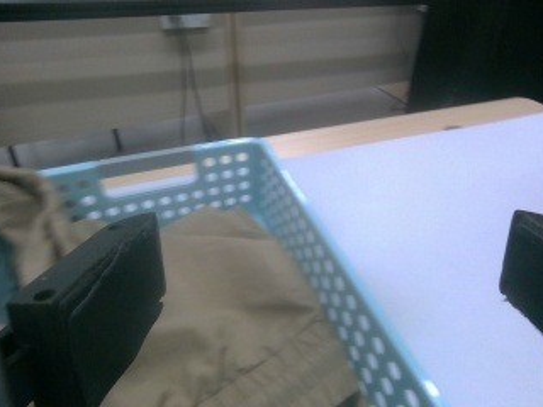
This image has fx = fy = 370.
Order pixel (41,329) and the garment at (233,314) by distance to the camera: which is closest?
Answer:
Pixel (41,329) is closer.
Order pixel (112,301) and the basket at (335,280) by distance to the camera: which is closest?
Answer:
Pixel (112,301) is closer.
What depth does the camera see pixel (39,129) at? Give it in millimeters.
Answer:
1350 mm.
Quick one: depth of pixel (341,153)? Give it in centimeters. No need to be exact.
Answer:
49 cm from the camera.
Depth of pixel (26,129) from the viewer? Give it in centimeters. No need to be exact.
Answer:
134 cm from the camera.
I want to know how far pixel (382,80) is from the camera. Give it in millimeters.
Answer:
About 1849 mm.
